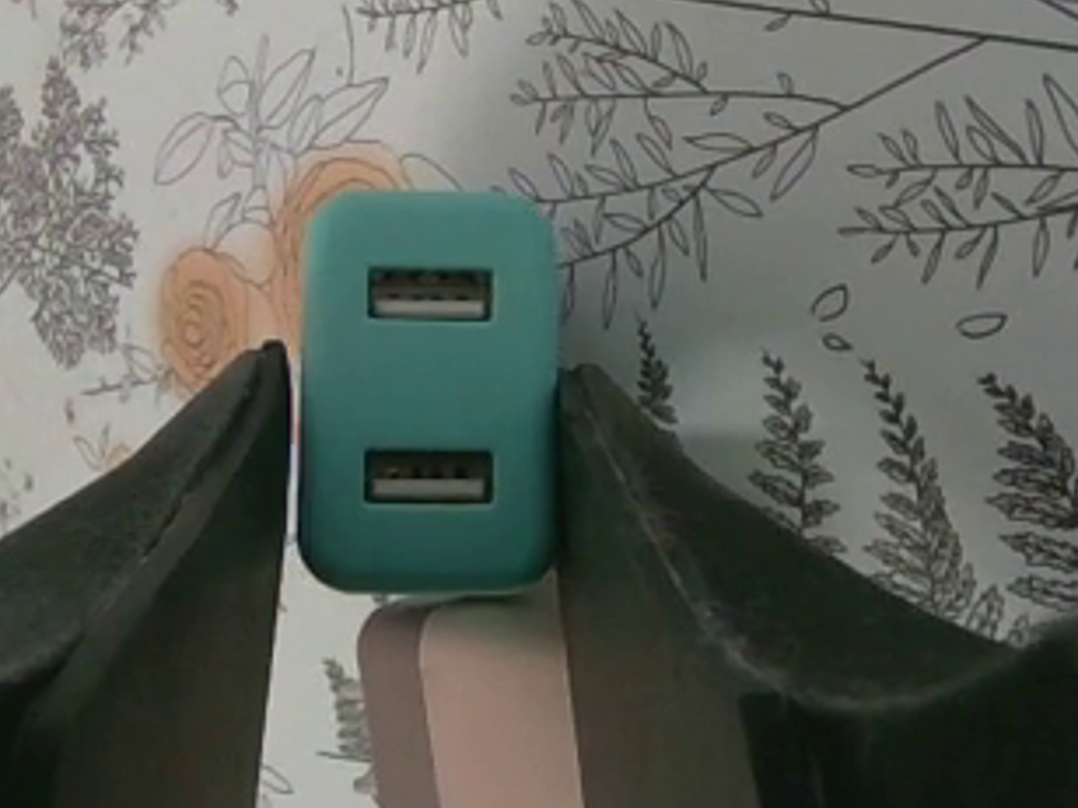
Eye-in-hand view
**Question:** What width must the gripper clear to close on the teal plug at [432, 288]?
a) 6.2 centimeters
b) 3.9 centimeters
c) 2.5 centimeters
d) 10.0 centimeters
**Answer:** c)

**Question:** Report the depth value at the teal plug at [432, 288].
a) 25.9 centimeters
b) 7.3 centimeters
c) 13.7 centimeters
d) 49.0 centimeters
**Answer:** c)

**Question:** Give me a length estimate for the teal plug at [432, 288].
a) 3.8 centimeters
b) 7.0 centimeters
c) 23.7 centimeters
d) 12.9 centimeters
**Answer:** a)

